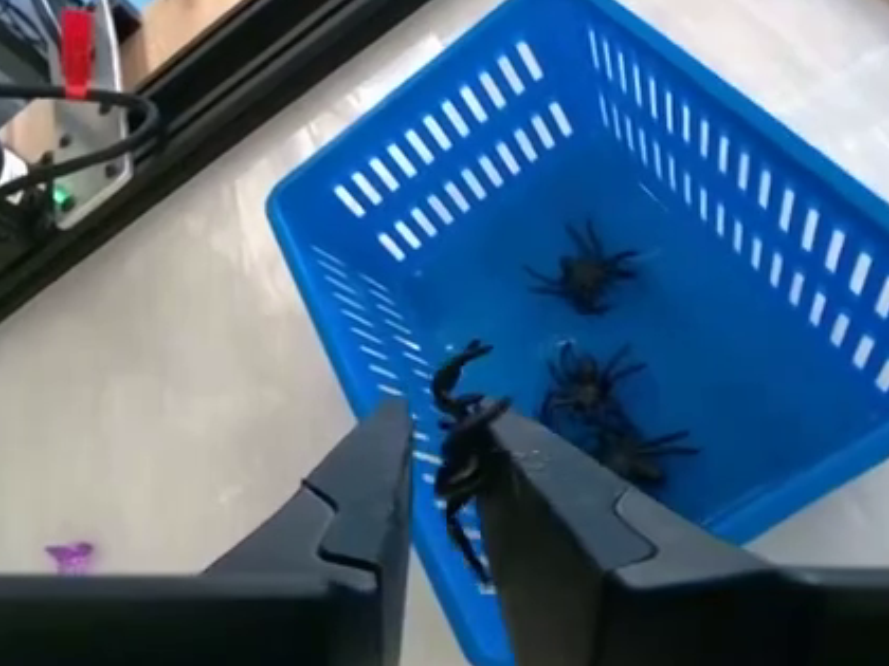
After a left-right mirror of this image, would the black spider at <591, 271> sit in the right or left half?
left
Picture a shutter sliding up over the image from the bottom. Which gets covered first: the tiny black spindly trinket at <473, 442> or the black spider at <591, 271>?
the tiny black spindly trinket
